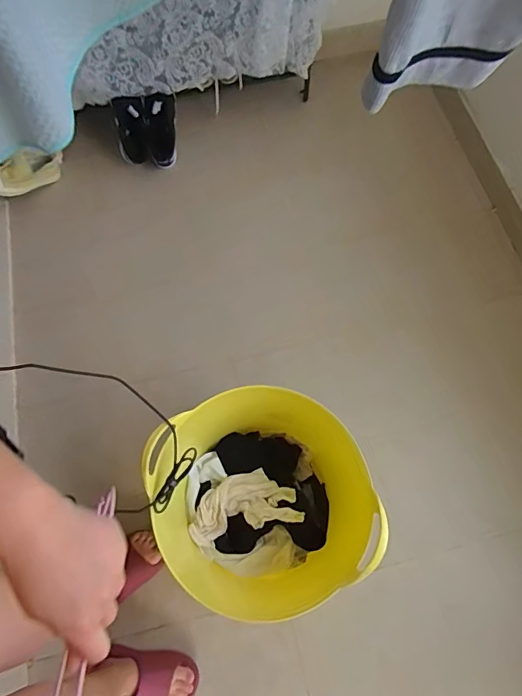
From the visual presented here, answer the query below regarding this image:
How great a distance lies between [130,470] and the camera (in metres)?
1.11

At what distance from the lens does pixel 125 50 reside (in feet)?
3.46

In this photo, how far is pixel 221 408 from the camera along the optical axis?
0.89m

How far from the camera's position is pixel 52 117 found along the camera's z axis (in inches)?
15.24

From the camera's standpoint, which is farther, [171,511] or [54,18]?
[171,511]

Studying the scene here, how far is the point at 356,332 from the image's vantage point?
1246mm

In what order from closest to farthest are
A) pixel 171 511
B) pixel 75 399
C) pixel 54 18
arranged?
pixel 54 18 → pixel 171 511 → pixel 75 399

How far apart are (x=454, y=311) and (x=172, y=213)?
0.86 meters

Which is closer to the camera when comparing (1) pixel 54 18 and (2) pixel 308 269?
(1) pixel 54 18

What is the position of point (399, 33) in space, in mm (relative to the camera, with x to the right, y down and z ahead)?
(105, -238, 336)

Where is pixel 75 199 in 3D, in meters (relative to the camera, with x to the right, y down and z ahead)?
(-0.544, -0.436, 1.305)

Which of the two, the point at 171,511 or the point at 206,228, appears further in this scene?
the point at 206,228

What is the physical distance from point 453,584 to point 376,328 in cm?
64.7

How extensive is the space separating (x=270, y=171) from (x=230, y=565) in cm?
105.0

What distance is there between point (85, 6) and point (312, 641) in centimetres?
111.1

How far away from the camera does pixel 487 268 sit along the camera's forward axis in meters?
1.24

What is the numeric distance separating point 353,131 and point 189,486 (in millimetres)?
1045

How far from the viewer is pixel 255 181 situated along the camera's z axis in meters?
1.31

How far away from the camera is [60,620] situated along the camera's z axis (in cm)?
28.6

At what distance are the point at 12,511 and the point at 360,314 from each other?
1072mm

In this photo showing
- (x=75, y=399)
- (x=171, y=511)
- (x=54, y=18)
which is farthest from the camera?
(x=75, y=399)

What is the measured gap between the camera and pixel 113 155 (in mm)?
1271

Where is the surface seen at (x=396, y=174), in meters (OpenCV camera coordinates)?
(0.389, -0.499, 1.272)
